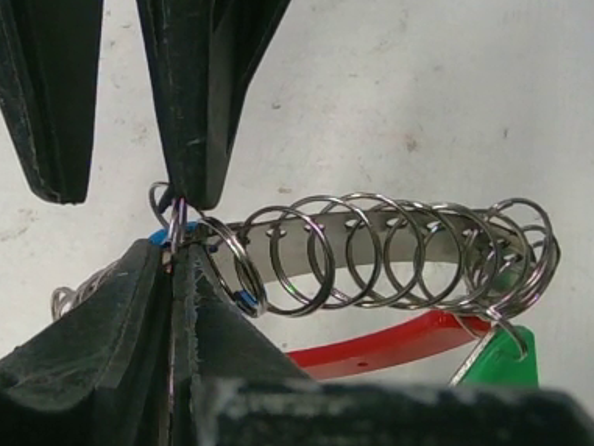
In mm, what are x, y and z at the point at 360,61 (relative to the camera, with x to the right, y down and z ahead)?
(35, -91, 386)

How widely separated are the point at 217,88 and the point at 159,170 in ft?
0.83

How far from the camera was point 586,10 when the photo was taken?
1.219 feet

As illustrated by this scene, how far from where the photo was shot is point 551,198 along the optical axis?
307 millimetres

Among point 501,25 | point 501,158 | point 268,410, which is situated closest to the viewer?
point 268,410

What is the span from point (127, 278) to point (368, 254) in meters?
0.06

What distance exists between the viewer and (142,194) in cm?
35.9

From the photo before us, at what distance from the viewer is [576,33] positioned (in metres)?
0.36

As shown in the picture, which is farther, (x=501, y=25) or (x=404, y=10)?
(x=404, y=10)

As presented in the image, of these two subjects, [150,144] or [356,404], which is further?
[150,144]

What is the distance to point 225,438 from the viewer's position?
0.03 m

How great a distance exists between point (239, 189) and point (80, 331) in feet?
0.85

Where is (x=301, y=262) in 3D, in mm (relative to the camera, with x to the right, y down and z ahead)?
(0, 8, 149)

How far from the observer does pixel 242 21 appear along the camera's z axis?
0.14m

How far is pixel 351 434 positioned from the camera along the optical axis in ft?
0.11

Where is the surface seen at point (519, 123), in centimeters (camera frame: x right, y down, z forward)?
(10.4, -4.7, 33.5)

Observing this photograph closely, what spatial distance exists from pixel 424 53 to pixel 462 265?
0.819 feet

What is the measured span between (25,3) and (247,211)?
0.745 ft

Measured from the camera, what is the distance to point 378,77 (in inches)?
14.79

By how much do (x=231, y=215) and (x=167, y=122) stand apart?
217 mm

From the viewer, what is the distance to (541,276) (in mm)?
163

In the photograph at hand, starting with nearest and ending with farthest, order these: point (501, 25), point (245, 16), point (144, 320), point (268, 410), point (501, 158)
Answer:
1. point (268, 410)
2. point (144, 320)
3. point (245, 16)
4. point (501, 158)
5. point (501, 25)
